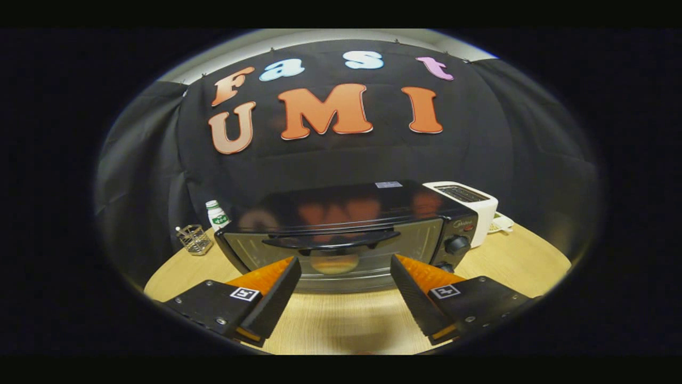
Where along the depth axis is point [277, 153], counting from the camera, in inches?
25.8 inches
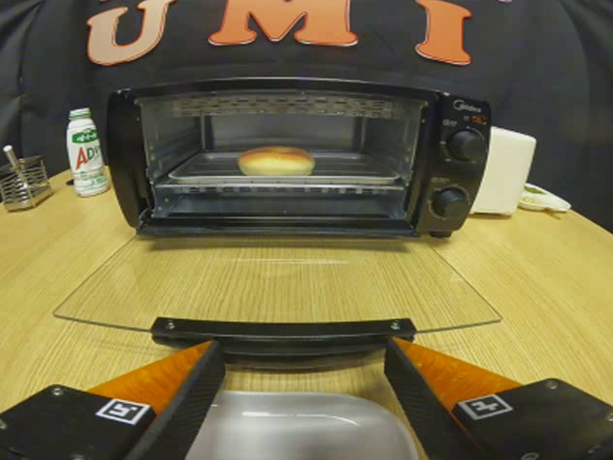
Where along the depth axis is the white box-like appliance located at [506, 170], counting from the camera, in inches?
14.7 inches
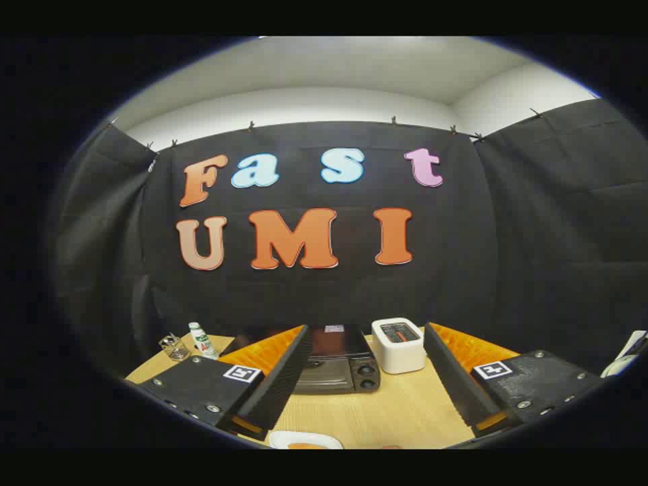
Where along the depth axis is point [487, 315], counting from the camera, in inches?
31.7 inches
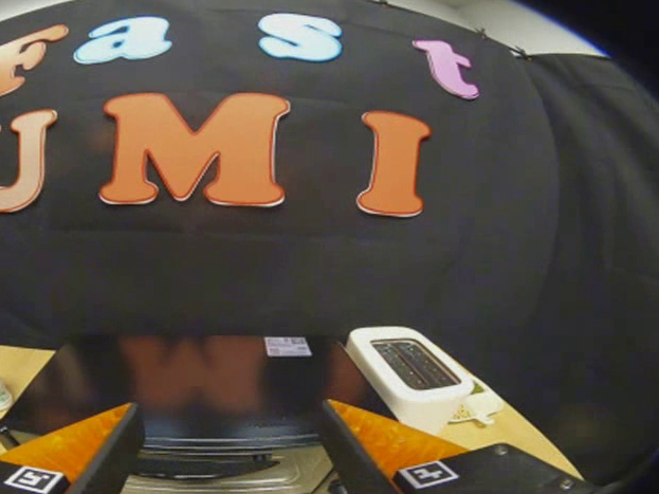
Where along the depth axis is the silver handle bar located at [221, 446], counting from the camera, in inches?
8.5 inches
